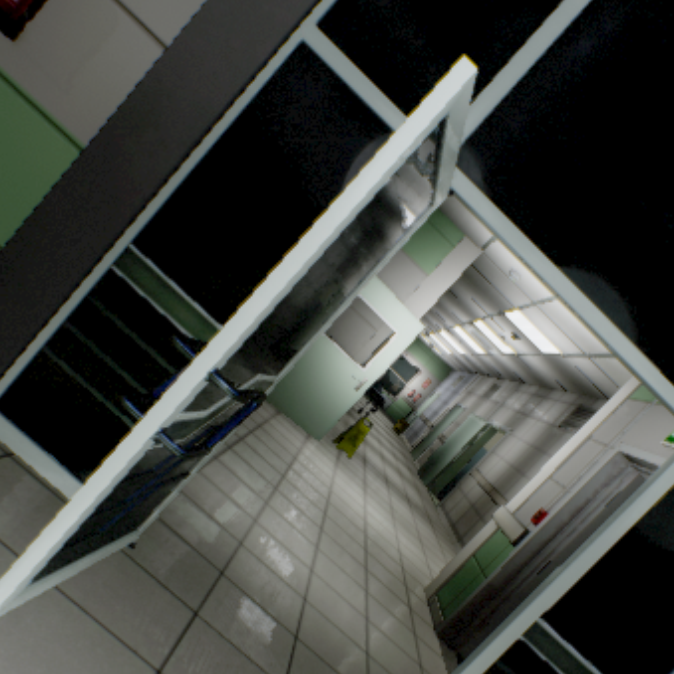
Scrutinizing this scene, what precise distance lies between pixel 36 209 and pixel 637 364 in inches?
96.9

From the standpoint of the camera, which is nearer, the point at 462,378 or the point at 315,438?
the point at 315,438

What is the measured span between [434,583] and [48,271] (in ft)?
14.9

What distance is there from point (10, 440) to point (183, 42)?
66.9 inches

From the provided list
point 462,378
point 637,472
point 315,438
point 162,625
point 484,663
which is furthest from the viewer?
point 462,378

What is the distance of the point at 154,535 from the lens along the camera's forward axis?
2.89 m

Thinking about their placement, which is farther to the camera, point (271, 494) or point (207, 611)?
point (271, 494)

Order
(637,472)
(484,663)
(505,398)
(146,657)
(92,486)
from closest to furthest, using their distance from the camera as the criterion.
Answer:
(92,486) < (146,657) < (484,663) < (637,472) < (505,398)

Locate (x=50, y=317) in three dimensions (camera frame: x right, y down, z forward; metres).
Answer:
(-1.13, -0.05, 2.65)

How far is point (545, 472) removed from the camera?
5699 mm

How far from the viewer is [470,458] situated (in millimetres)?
13984

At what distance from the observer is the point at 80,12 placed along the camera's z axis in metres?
2.70

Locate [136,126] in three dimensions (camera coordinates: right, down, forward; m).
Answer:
(-0.75, -0.76, 2.65)

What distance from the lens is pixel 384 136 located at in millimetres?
2666

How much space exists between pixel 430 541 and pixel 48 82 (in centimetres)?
736

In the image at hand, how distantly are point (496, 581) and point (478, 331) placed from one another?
9.03 m

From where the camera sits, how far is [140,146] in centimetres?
264

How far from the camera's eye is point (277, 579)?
349 cm

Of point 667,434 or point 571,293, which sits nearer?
point 571,293

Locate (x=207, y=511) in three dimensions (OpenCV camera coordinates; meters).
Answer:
(-0.74, 1.03, 3.60)

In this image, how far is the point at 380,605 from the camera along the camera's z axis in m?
4.46

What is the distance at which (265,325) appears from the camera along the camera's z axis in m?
1.91

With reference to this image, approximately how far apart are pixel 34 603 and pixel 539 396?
11.9 meters
